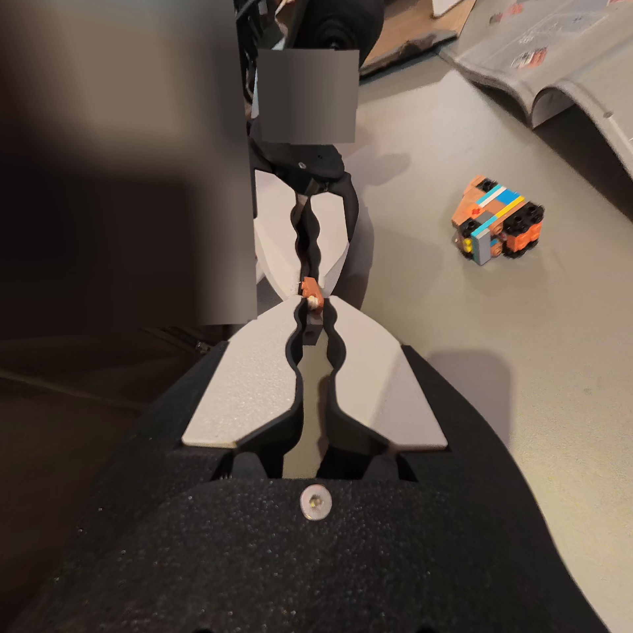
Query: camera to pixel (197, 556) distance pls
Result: 43 millimeters
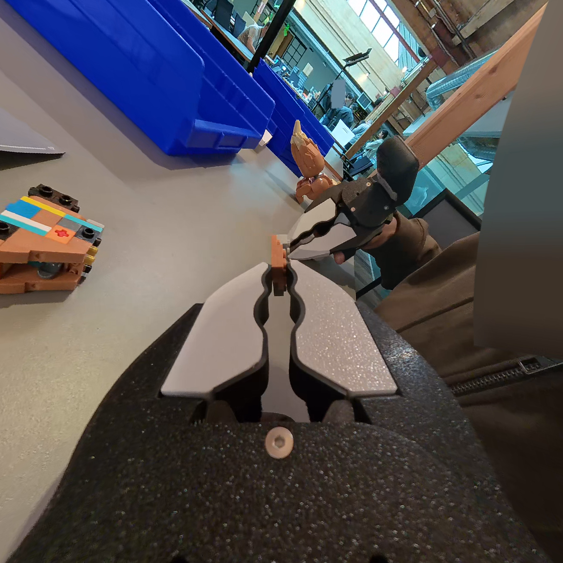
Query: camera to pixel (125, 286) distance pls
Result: 154 millimeters
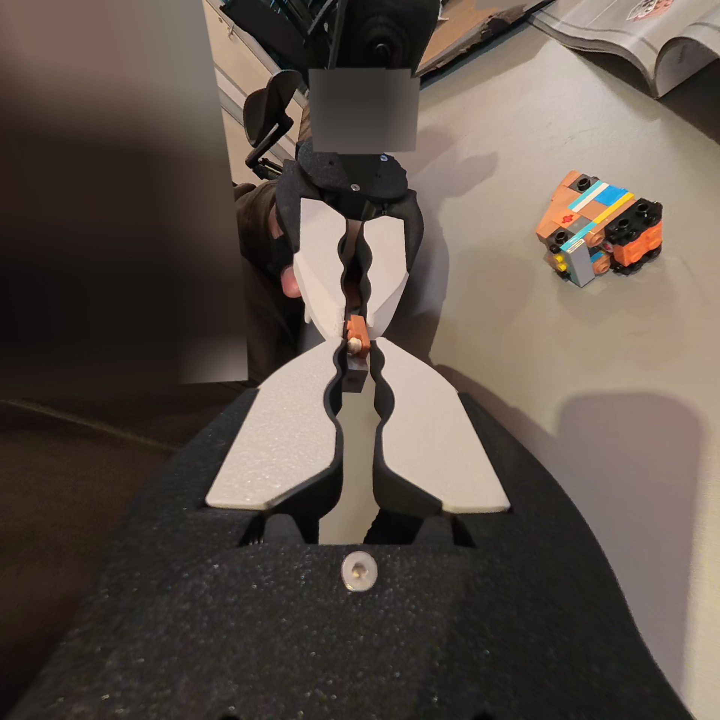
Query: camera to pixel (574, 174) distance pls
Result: 153 millimeters
